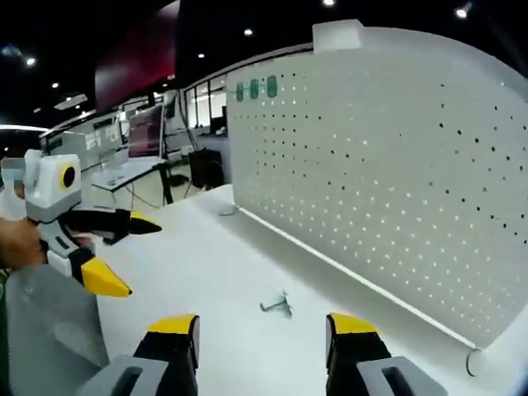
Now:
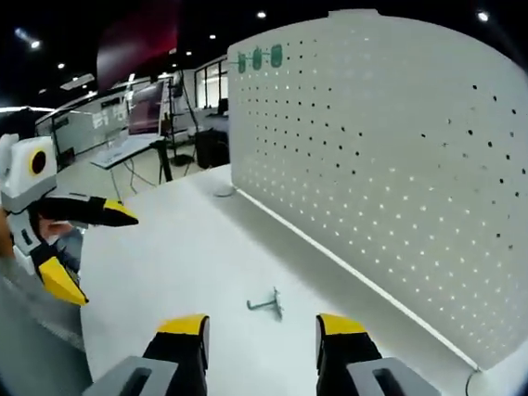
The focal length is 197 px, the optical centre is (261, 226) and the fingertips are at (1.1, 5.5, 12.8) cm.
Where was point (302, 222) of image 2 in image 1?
[300, 233]
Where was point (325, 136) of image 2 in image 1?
[317, 158]
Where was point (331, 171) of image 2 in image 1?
[324, 188]
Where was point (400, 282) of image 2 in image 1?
[391, 277]
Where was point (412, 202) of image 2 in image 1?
[397, 209]
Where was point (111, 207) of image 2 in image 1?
[137, 217]
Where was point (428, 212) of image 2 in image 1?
[412, 216]
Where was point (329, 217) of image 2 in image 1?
[325, 228]
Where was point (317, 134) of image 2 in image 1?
[311, 157]
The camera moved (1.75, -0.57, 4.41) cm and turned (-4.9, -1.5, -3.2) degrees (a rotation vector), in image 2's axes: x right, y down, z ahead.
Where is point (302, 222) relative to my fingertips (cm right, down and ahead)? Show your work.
Match in image 1: (300, 233)
Lens distortion: small
Without the rotation = (300, 233) rotated by (4.9, 1.5, 3.2) degrees = (305, 218)
Shift in y = 218 - 222 = -4 px, too small to triangulate
Estimated depth ≈ 34.8 cm
Right of the camera = (x - centre x) × depth / focal length = (302 - 261) × 34.8 / 197 = 7.2 cm
Down from the camera = (y - centre y) × depth / focal length = (222 - 226) × 34.8 / 197 = -0.7 cm
Offset = (right, down, depth) - fingertips = (7.2, -0.7, 34.8) - (1.1, 5.5, 12.8) = (6.1, -6.2, 22.0) cm
Between the fingers? no
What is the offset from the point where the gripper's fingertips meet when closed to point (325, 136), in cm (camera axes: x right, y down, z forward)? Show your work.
Match in image 1: (317, 158)
Lens distortion: too large to triangulate
Estimated depth ≈ 23.8 cm
Right of the camera ≈ 8.6 cm
Down from the camera ≈ -12.2 cm
Offset = (right, down, depth) - fingertips = (8.6, -12.2, 23.8) - (1.1, 5.5, 12.8) = (7.5, -17.7, 11.0) cm
Between the fingers? no
